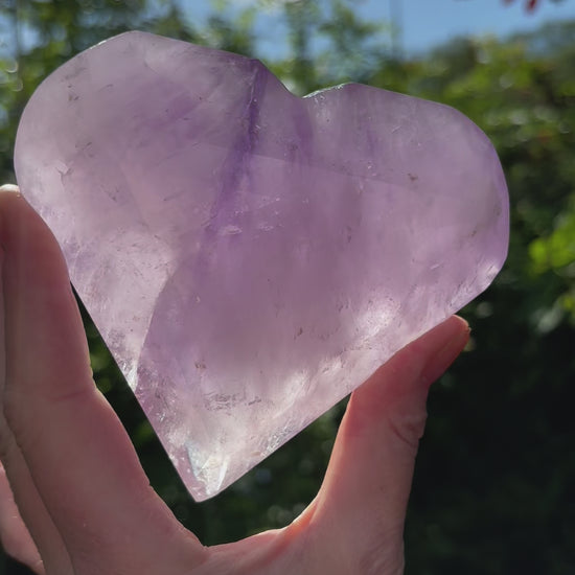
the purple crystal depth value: 255 mm.
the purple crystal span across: 113 mm.
